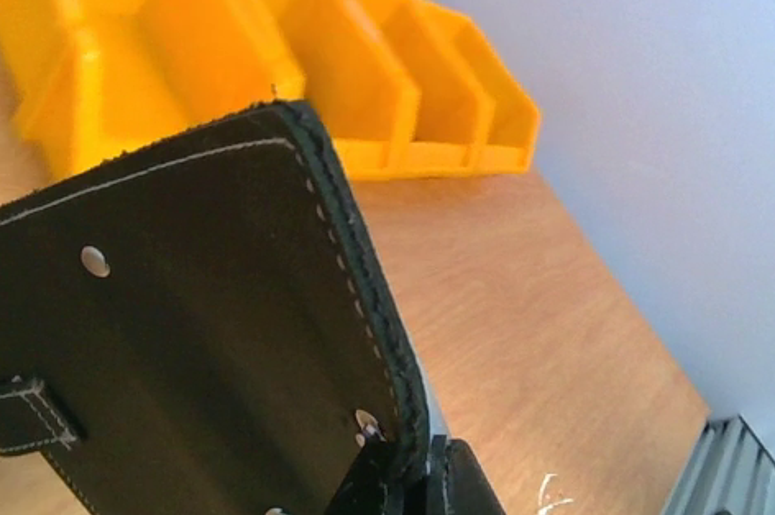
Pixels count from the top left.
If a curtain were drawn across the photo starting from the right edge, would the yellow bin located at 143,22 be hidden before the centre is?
no
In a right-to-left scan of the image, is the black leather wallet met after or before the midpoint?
after
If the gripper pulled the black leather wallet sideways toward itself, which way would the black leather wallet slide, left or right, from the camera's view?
right
